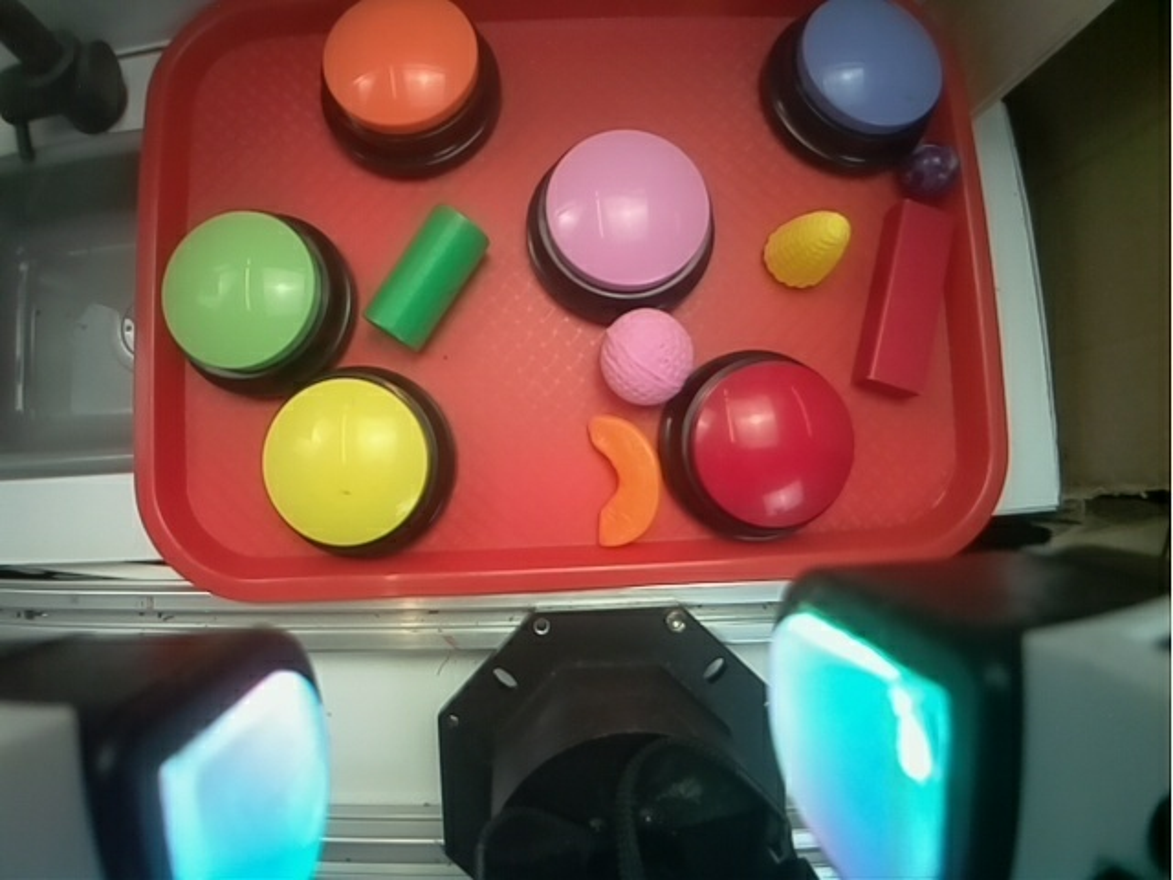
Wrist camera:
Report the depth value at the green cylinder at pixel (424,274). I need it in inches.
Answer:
10.5
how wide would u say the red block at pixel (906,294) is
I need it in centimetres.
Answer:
3.2
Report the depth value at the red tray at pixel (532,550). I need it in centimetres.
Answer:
28.5
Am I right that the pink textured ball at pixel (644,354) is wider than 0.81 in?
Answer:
Yep
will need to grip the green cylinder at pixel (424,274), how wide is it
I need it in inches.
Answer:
1.2
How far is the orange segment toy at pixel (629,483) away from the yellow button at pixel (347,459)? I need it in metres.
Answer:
0.125
